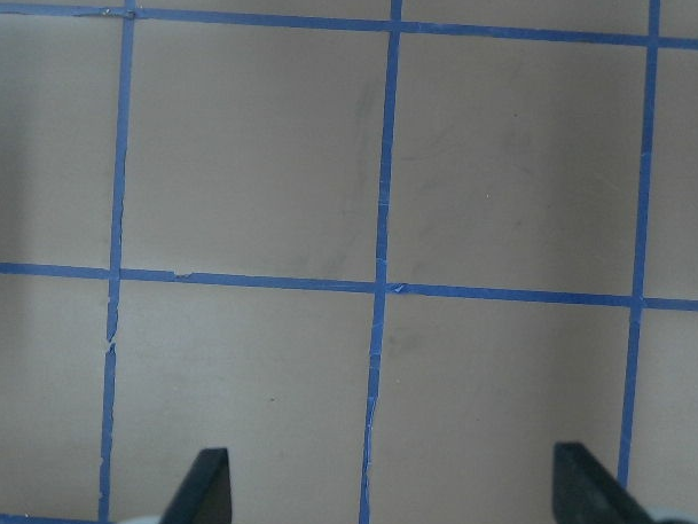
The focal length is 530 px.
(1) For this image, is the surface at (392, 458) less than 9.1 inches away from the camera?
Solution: no
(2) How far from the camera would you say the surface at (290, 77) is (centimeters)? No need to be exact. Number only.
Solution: 49
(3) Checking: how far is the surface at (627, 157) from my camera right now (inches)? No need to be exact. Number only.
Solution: 19
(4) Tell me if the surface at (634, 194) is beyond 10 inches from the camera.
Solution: yes
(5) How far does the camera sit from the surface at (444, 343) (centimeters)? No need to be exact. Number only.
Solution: 49
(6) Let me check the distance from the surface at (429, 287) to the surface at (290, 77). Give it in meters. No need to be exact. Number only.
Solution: 0.23
